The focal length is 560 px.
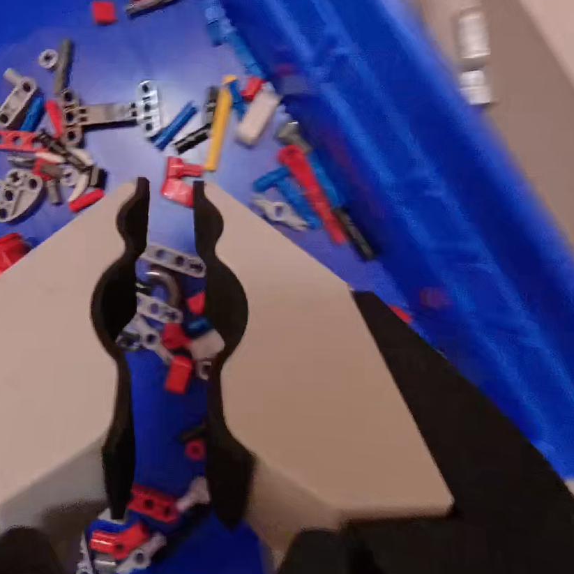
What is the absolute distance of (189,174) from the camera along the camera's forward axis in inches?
8.73

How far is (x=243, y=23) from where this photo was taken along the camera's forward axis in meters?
0.21

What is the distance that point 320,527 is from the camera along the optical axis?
69 mm

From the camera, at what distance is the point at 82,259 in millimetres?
98

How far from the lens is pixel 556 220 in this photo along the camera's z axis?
0.25 metres

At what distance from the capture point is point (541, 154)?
243 mm

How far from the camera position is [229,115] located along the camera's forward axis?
0.23 m

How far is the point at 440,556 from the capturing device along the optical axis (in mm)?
67

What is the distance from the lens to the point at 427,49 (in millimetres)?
132
